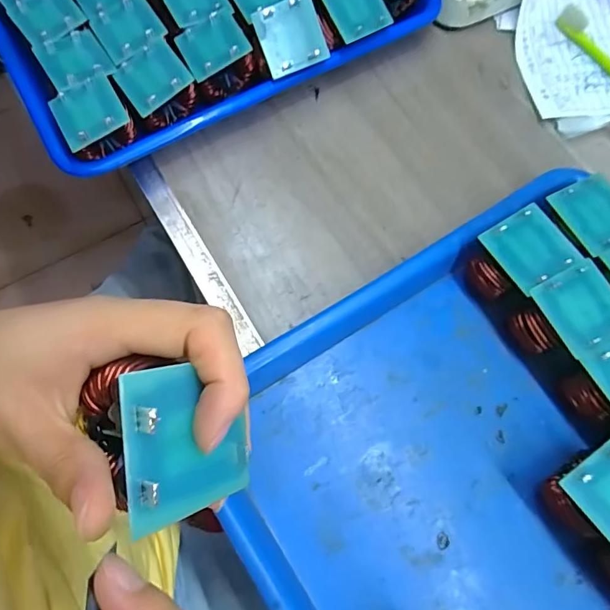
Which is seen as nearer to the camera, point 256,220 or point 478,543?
point 478,543

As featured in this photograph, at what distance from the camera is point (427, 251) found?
1.026 feet

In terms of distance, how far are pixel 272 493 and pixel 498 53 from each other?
400 mm

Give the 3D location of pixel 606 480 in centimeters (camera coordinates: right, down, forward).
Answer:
(15.5, 9.4, 25.8)

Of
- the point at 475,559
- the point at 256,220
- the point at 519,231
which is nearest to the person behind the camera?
the point at 475,559

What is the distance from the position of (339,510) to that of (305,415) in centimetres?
6.0

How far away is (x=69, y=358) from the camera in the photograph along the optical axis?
0.423 ft

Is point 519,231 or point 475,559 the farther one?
point 519,231

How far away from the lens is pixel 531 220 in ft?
1.008

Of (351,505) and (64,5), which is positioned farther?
(64,5)

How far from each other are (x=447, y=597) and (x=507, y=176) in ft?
0.982

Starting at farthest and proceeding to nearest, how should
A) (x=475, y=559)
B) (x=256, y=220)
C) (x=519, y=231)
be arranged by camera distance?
(x=256, y=220), (x=519, y=231), (x=475, y=559)

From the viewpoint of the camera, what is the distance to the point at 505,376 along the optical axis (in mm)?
320

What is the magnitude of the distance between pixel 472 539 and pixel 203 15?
401 millimetres

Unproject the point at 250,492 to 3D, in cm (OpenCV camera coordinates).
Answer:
(-3.5, 11.6, 27.1)

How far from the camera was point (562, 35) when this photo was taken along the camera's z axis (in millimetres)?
427

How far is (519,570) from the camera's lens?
27.8cm

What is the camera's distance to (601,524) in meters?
0.251

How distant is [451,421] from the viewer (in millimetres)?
304

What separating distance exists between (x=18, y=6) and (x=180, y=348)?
0.357m

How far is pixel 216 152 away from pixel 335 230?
0.374 feet

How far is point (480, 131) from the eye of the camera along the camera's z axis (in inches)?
15.49

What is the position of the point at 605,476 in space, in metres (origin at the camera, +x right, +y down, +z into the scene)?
(0.155, 0.092, 0.258)
